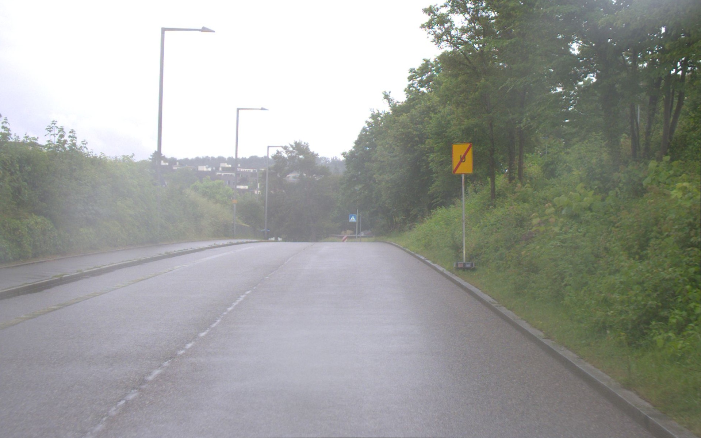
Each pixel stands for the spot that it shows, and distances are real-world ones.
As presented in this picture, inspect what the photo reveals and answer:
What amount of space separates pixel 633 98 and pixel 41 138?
19.7 meters

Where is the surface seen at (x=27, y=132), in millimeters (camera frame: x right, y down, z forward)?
(-8186, -2077, 31919)

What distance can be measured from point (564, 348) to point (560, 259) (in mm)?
5771

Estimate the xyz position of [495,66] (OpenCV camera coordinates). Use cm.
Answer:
(412, -410, 3502)

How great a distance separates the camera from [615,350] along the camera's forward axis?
11.3 m

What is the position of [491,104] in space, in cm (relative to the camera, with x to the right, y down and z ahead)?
(394, -302, 3445)

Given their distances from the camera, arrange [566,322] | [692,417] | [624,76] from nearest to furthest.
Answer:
[692,417] < [566,322] < [624,76]

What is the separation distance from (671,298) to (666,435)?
381 cm

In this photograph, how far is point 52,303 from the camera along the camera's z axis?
18032 mm

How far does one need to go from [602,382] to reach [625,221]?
7673 millimetres

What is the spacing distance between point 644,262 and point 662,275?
235 cm

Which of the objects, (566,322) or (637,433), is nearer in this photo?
(637,433)

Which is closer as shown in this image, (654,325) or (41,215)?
(654,325)

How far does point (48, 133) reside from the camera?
32512 millimetres

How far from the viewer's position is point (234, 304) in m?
17.7

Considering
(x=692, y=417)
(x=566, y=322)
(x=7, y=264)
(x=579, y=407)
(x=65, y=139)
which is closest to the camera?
(x=692, y=417)

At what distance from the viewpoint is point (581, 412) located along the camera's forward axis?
29.1ft

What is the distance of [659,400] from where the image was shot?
876 cm

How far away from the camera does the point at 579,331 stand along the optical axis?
12745 millimetres

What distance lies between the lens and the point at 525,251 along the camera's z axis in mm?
21066

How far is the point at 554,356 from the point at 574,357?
21.4 inches

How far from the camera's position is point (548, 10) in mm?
23544
